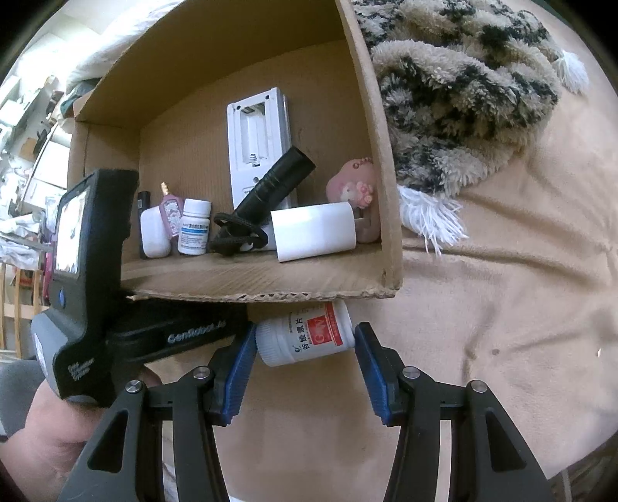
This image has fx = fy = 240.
The depth at the red-labelled pill bottle @ (x=307, y=335) is 11 cm.
The depth at the cardboard box @ (x=270, y=297) is 8 cm.
The depth at point (x=495, y=355) is 11 cm.
